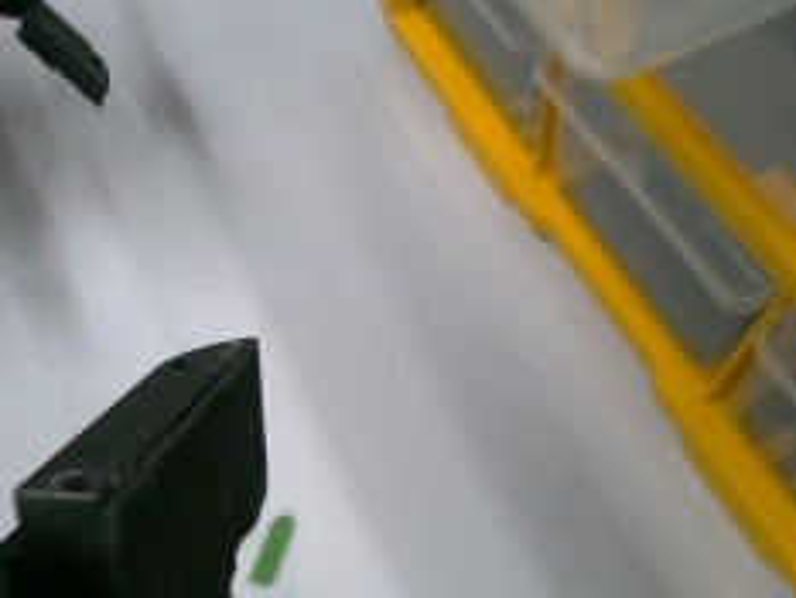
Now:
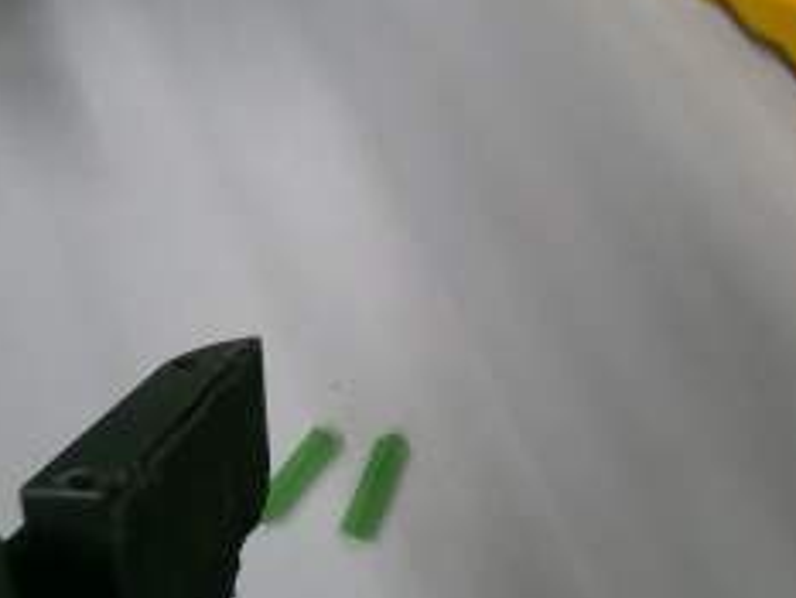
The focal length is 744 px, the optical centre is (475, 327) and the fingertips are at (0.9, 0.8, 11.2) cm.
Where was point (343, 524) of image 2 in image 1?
[250, 576]
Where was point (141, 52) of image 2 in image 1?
[119, 262]
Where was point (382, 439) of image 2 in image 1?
[277, 519]
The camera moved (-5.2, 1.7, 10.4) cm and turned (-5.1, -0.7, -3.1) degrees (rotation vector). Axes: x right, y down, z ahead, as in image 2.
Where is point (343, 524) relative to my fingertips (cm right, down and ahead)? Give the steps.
Same point in image 1: (250, 576)
Lens distortion: small
Without the rotation = (250, 576) rotated by (5.1, 0.7, 3.1) degrees = (254, 492)
Disparity in x = 254 - 343 = -89 px
Pixels from centre = 254 - 475 = -221 px
Depth = (focal length × move right - pixels from centre × move ahead) / disparity = (744 × (-5.2) - (-221) × 10.4) / (-89) = (-3868.8 - (-2298.4)) / (-89) = -1570.4 / (-89) = 17.6 cm
Right of the camera = (x - centre x) × depth / focal length = (343 - 475) × 17.6 / 744 = -3.1 cm
Down from the camera = (y - centre y) × depth / focal length = (524 - 327) × 17.6 / 744 = 4.7 cm
From the fingertips = (right, down, depth) - fingertips = (-3.1, 4.7, 17.6) - (0.9, 0.8, 11.2) = (-4.0, 3.9, 6.4) cm
Between the fingers? no
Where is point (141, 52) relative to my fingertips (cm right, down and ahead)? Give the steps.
Same point in image 1: (119, 262)
Lens distortion: small
Without the rotation = (119, 262) rotated by (5.1, 0.7, 3.1) degrees = (131, 176)
Disparity in y = 176 - 52 = 124 px
Pixels from centre = 176 - 327 = -151 px
Depth = (focal length × move down - pixels from centre × move ahead) / disparity = (744 × 1.7 - (-151) × 10.4) / 124 = (1264.8 - (-1570.4)) / 124 = 2835.2 / 124 = 22.9 cm
Right of the camera = (x - centre x) × depth / focal length = (141 - 475) × 22.9 / 744 = -10.3 cm
Down from the camera = (y - centre y) × depth / focal length = (52 - 327) × 22.9 / 744 = -8.5 cm
From the fingertips = (right, down, depth) - fingertips = (-10.3, -8.5, 22.9) - (0.9, 0.8, 11.2) = (-11.2, -9.3, 11.7) cm
Between the fingers? no
